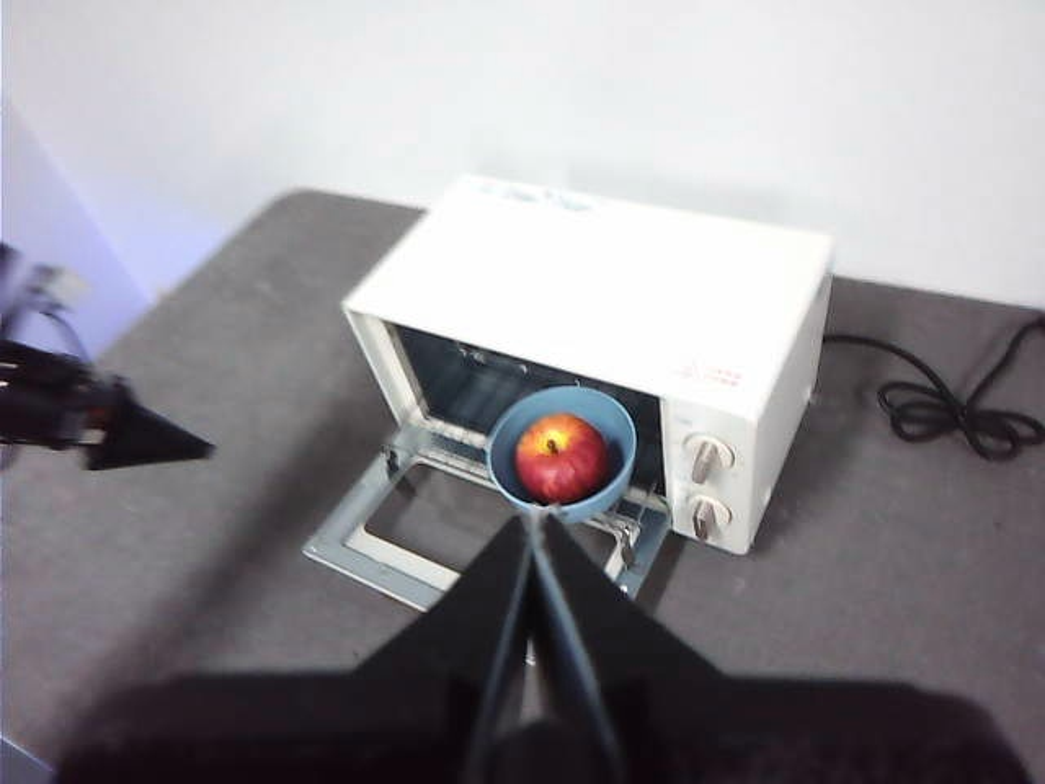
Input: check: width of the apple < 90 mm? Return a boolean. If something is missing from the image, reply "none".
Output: true
